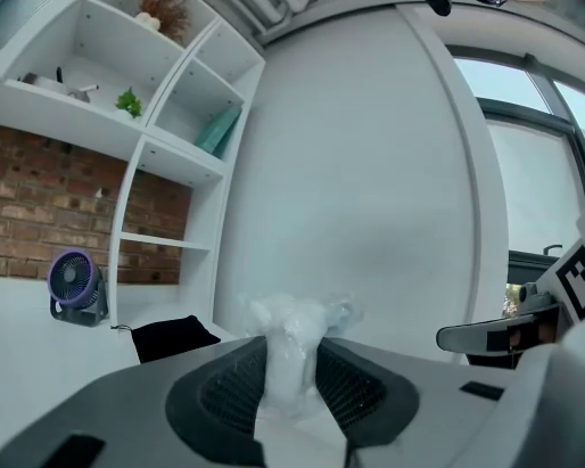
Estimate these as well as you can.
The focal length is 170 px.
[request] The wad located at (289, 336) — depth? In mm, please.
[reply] 81 mm
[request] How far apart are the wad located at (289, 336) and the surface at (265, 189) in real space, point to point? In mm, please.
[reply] 674 mm
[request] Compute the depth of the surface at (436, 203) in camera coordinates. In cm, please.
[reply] 39.7 cm
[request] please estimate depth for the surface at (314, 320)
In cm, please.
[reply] 8.9 cm
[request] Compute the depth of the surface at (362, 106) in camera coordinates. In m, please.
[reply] 0.564 m
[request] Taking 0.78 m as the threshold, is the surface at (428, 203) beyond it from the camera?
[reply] nope
